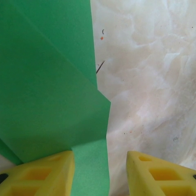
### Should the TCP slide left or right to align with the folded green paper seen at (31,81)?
Left.

